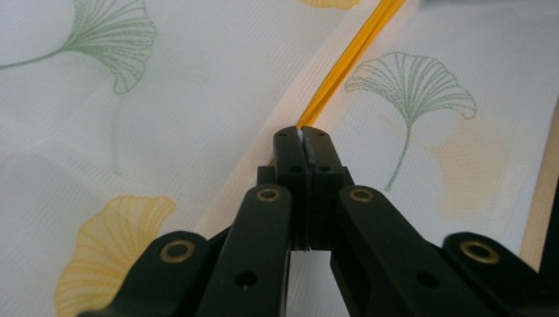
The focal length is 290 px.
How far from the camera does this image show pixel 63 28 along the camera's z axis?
0.106 metres

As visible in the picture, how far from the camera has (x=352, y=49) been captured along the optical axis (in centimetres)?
13.3

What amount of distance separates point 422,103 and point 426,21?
5.2 cm

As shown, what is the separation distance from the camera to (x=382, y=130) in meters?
0.123

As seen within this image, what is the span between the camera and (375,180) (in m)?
0.115

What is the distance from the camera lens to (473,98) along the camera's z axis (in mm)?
142

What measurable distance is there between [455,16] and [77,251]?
205 mm

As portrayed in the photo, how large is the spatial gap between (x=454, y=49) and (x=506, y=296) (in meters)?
0.143

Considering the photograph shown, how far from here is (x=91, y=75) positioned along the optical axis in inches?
4.05

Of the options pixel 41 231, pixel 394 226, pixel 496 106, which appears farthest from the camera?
pixel 496 106

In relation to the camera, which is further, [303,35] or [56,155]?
[303,35]

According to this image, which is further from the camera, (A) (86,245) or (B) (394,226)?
(A) (86,245)

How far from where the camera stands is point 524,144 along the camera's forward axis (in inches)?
5.58

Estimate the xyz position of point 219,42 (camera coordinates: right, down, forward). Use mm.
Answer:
(-24, -47, 118)

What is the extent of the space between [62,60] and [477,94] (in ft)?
0.604

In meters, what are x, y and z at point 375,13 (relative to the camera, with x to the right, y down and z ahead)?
(0.049, -0.072, 0.142)

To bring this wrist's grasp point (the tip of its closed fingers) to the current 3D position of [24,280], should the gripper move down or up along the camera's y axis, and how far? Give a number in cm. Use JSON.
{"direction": "down", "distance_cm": 2.8}

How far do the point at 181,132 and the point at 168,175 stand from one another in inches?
0.63

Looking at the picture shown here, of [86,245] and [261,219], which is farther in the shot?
[86,245]

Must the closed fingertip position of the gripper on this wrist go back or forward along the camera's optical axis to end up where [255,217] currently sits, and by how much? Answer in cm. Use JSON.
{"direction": "back", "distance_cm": 5.3}

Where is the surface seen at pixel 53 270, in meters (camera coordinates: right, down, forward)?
(-0.066, 0.033, 0.083)

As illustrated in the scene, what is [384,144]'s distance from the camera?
0.121 metres

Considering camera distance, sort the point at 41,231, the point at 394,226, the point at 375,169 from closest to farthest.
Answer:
the point at 394,226, the point at 41,231, the point at 375,169

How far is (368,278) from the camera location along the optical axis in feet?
0.188

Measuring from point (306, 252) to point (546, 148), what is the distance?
14.2 cm

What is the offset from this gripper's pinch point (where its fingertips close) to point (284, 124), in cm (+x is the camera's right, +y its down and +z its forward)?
(-0.8, -2.0, 0.1)

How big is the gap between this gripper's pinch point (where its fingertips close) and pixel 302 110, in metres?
0.027
